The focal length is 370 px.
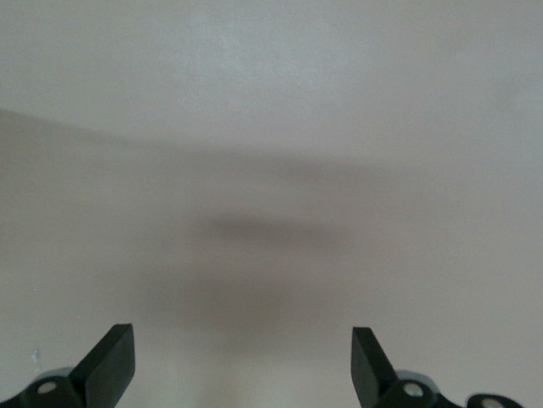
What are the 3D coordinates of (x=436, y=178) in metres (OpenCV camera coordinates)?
(0.242, -0.038, 0.544)

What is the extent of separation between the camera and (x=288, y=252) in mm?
570

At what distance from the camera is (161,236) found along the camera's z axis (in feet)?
1.828

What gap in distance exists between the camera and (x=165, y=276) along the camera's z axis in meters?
0.575

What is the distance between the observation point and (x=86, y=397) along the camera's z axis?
115mm

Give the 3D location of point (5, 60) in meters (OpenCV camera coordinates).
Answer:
(-0.353, -0.189, 0.485)

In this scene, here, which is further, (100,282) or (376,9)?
(100,282)

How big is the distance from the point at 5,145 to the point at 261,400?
1.867ft

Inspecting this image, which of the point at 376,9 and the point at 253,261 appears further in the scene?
the point at 253,261

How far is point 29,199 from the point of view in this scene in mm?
537

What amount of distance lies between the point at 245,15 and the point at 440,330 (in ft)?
1.874

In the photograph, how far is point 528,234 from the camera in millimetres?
573

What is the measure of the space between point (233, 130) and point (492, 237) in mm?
429

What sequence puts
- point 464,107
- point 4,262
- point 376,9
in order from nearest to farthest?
1. point 376,9
2. point 464,107
3. point 4,262

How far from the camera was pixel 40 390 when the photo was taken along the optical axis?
0.118 meters

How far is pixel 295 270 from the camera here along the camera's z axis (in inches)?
22.75

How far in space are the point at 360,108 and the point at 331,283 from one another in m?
0.270

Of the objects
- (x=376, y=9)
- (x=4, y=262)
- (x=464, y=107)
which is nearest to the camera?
(x=376, y=9)

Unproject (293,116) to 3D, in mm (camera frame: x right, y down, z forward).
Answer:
(30, -121, 515)

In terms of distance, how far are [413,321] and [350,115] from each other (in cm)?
35.1

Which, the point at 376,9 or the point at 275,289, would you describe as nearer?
the point at 376,9

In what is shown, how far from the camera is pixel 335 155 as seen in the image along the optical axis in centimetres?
53.1
